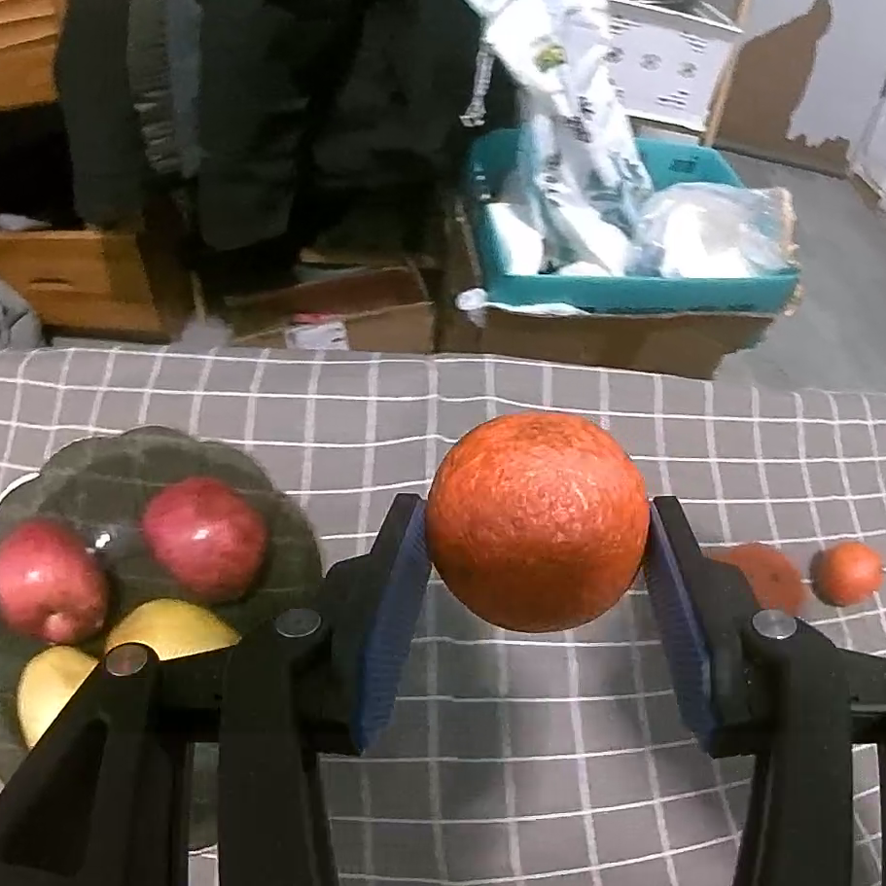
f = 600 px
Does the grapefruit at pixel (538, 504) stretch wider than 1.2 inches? yes
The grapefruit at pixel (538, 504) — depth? about 3.9 inches
